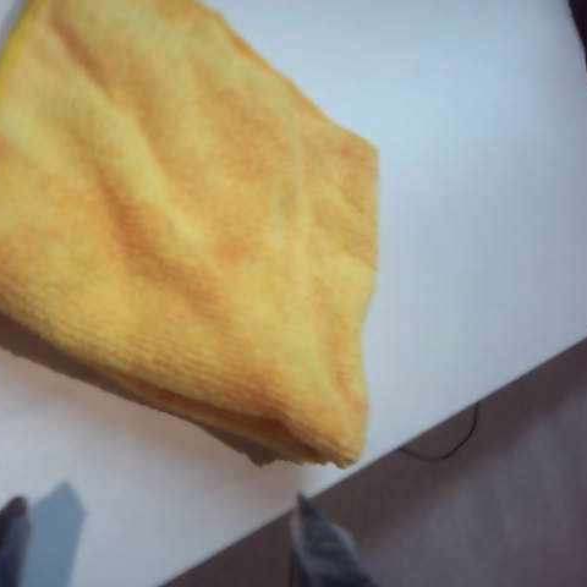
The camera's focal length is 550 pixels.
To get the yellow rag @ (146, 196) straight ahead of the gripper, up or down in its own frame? Up
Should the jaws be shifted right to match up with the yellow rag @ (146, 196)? No
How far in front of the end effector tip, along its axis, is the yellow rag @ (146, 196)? Around 3.9 inches
